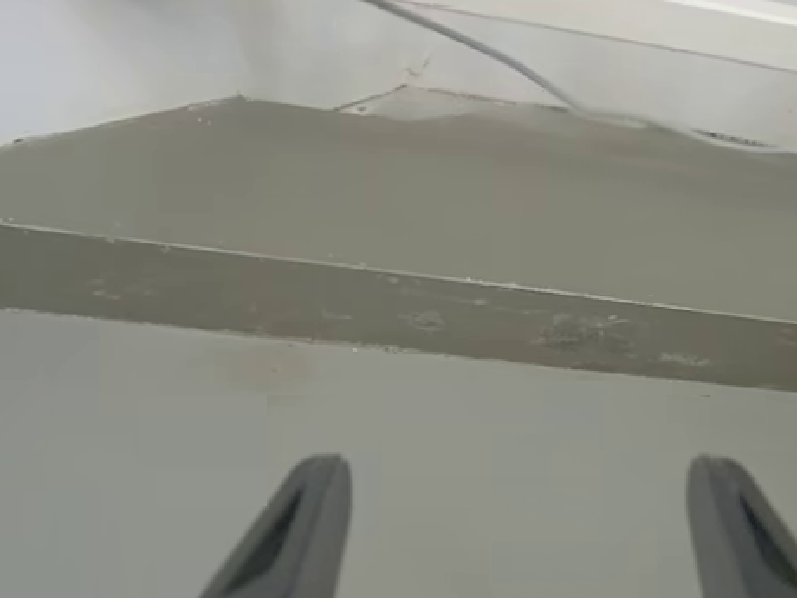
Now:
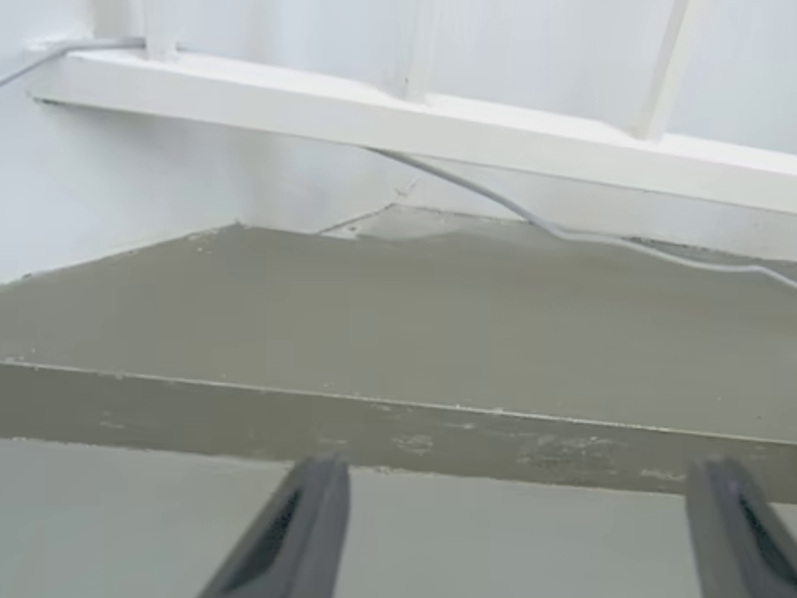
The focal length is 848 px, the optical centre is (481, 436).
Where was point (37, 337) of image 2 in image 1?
[28, 201]
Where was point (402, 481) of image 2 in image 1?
[412, 361]
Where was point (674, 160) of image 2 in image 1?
[706, 14]
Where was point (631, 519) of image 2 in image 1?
[647, 406]
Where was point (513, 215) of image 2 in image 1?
[533, 93]
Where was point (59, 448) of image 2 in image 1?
[54, 320]
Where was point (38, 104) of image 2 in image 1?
out of view
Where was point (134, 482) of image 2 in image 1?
[131, 356]
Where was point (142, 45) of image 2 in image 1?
out of view
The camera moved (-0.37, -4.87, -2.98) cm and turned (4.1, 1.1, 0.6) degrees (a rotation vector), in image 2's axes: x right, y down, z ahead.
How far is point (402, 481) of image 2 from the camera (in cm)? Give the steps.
Match in image 1: (412, 361)
Lens distortion: small
Without the rotation = (412, 361) rotated by (-4.1, -1.1, -0.6) degrees = (395, 423)
Parallax in y = 423 - 481 = -58 px
Pixels from centre = 423 - 436 = -13 px
Depth = (focal length * move down - pixels from centre * move ahead) / parallax = (848 * (-4.87) - (-13) * (-2.98)) / (-58) = (-4129.76 - 38.74) / (-58) = -4168.5 / (-58) = 71.9 cm
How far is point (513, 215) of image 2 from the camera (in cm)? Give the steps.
Match in image 1: (533, 93)
Lens distortion: small
Without the rotation = (533, 93) rotated by (-4.1, -1.1, -0.6) degrees = (512, 162)
Parallax in y = 162 - 215 = -53 px
Pixels from centre = 162 - 436 = -274 px
Depth = (focal length * move down - pixels from centre * move ahead) / parallax = (848 * (-4.87) - (-274) * (-2.98)) / (-53) = (-4129.76 - 816.52) / (-53) = -4946.28 / (-53) = 93.3 cm
